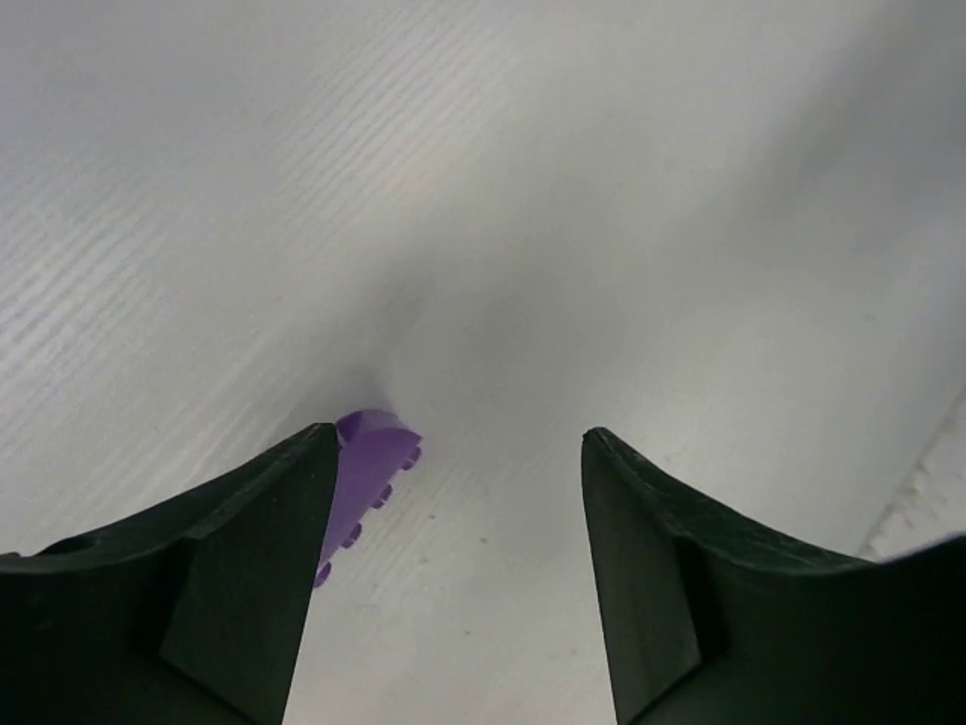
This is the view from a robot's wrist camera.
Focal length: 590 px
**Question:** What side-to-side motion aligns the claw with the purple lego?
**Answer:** Left by 2.5 cm

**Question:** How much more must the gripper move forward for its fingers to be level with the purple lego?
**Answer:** Around 1.7 cm

